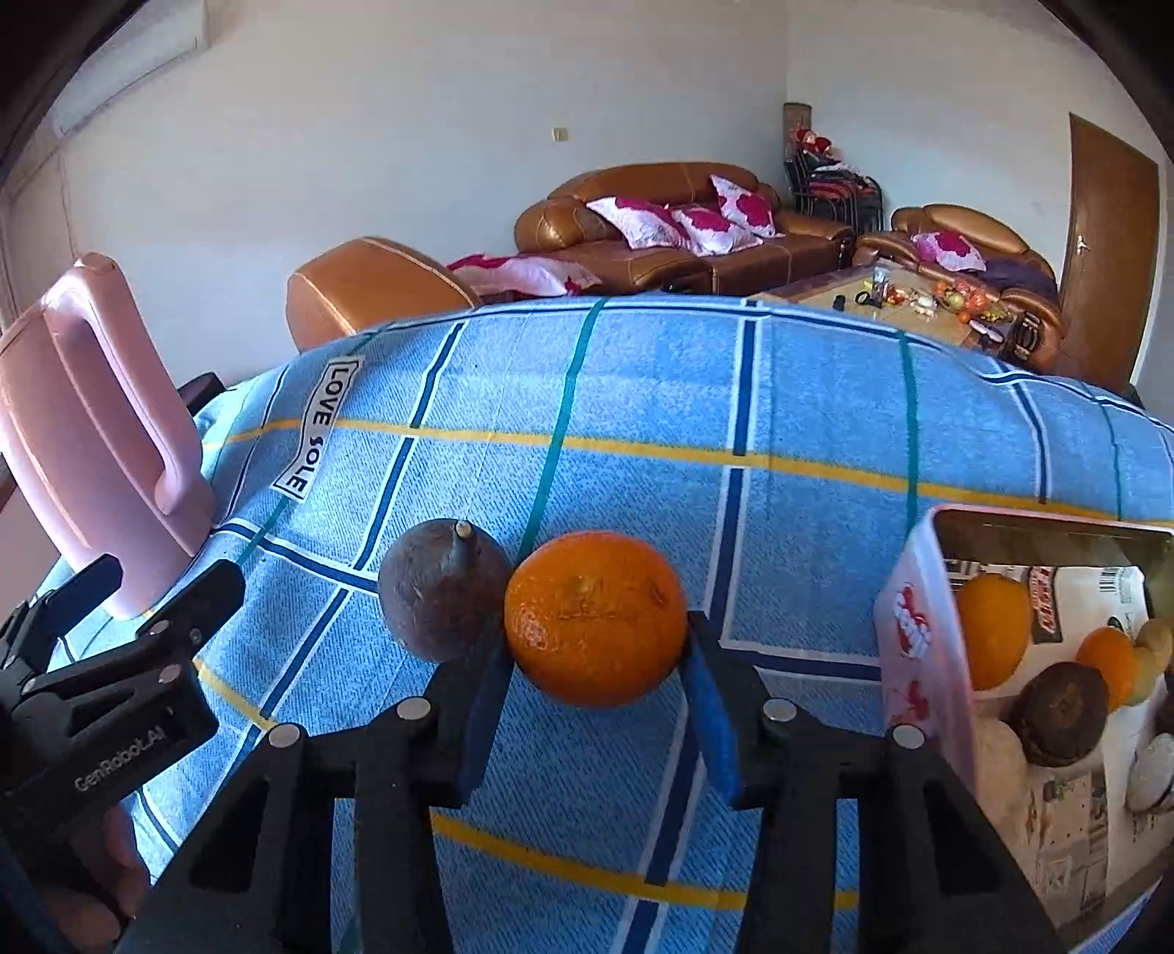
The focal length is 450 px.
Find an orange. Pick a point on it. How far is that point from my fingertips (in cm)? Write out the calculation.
Where the fingertips would meet: pixel (595, 629), depth ≈ 12.9 cm
Orange: pixel (596, 618), depth ≈ 9.6 cm
Forward = object depth − fingertip depth = 9.6 − 12.9 = -3.3 cm
Right of the fingertips ≈ 0.0 cm
Down from the fingertips ≈ -1.2 cm
Distance = √(forward² + right² + down²) = √((-3.3)² + 0.0² + (-1.2)²) = 3.5 cm
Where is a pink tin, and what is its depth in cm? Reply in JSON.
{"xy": [921, 639], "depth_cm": 9.9}
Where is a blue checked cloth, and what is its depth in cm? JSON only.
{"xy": [808, 382], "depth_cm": 17.5}
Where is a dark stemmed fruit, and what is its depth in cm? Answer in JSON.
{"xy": [441, 588], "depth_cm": 13.1}
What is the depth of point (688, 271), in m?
1.692
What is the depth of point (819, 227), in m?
2.366
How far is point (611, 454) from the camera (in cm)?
18.8
